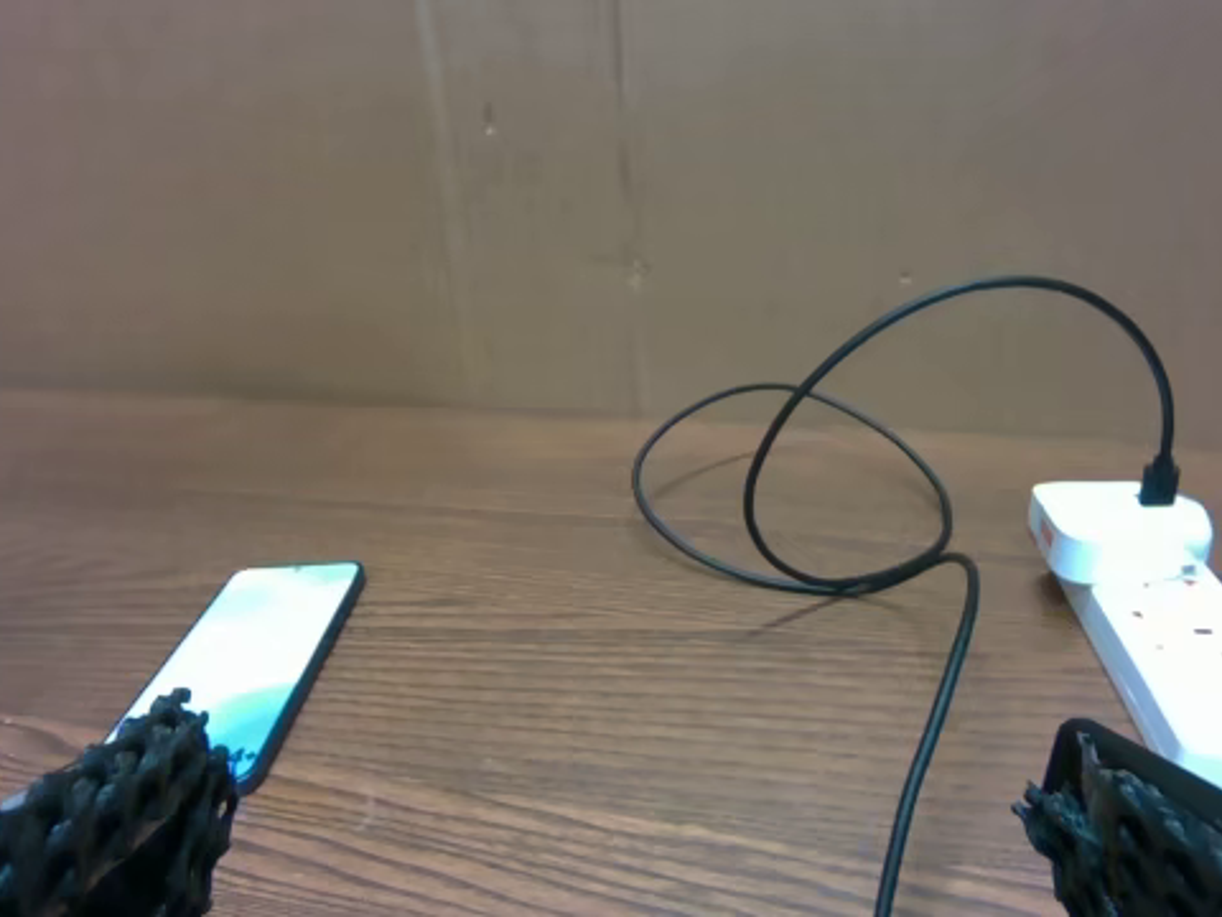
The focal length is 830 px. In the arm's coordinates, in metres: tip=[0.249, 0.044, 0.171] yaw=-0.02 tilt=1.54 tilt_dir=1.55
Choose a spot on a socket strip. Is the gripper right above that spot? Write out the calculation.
Socket strip: at (1187, 648)
Going straight down, the gripper lands: below the image
Gap right in the image ≈ 0.214 m
Gap up in the image ≈ 0.200 m
Image right, in the arm's axes = (cos(yaw), sin(yaw)) = (cos(-0.02), sin(-0.02)) = (1.000, -0.020)
Image up, in the arm's axes = (-sin(yaw), cos(yaw)) = (0.020, 1.000)
Move = gap right × image right + gap up × image up = 0.214 × (1.000, -0.020) + 0.200 × (0.020, 1.000) = (0.218, 0.196) m
New position = tip + move = (0.249, 0.044) + (0.218, 0.196) = (0.467, 0.240) m
Length of the move = √(0.218² + 0.196²) = 0.293 m
Lined up (within 0.02 m)? 0.293 ≥ 0.02, so no
